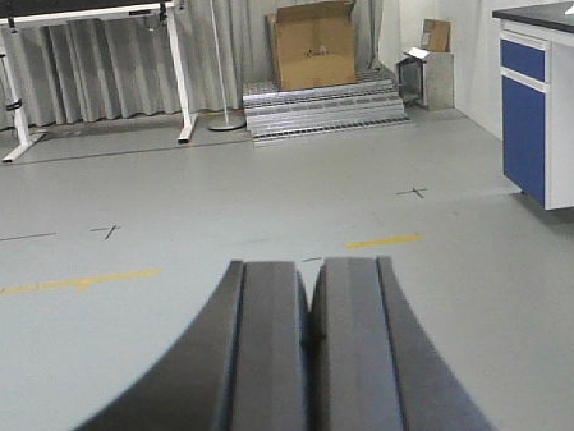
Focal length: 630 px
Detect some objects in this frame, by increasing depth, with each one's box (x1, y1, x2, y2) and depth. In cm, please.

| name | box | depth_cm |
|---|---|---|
| metal panel stack | [243, 70, 412, 145] | 380.6 |
| cardboard box | [421, 19, 450, 52] | 402.6 |

